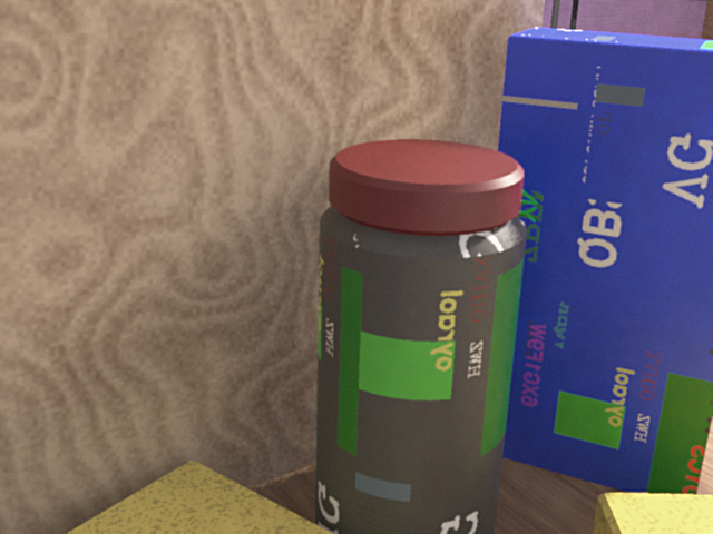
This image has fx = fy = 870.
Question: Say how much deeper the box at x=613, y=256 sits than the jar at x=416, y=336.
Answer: 2.8 inches.

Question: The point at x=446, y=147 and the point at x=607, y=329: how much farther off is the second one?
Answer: 2.1 inches.

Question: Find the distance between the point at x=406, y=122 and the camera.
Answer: 13.1 inches.

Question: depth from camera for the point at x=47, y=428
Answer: 11.2 inches.

